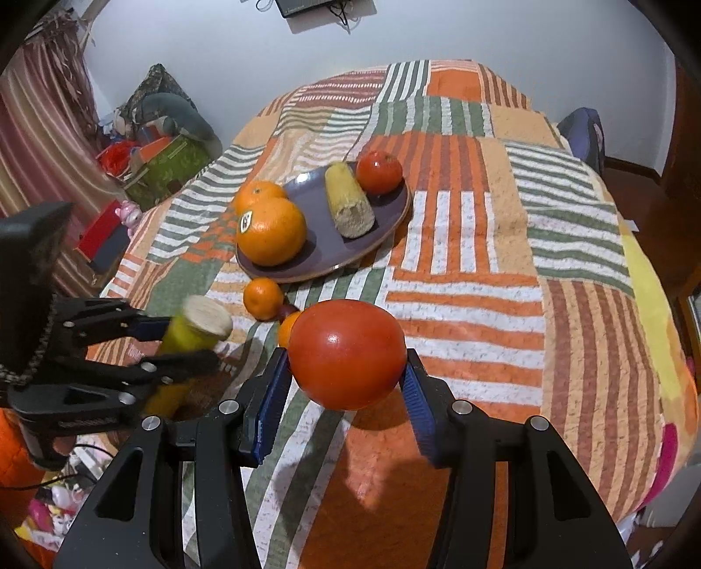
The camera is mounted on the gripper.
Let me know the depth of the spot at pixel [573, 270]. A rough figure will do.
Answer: 161 millimeters
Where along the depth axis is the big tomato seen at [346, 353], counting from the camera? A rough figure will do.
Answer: 92 millimeters
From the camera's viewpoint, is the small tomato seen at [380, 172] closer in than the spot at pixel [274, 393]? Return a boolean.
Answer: false
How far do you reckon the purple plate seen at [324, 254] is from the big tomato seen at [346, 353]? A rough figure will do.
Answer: 166 millimeters
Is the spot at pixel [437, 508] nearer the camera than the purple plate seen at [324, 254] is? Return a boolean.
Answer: true
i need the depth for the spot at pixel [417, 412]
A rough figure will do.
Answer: 83 millimeters
